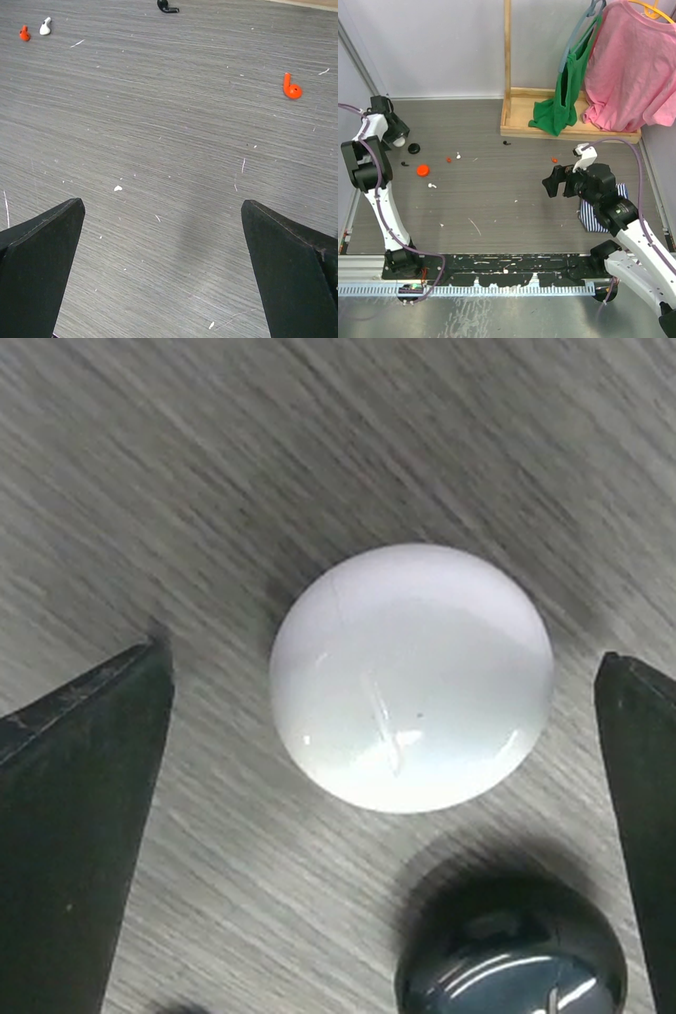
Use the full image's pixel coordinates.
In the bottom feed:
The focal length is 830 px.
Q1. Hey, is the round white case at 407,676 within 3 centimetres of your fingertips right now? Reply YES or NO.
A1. YES

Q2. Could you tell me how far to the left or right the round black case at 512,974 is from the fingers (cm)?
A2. 2.6 right

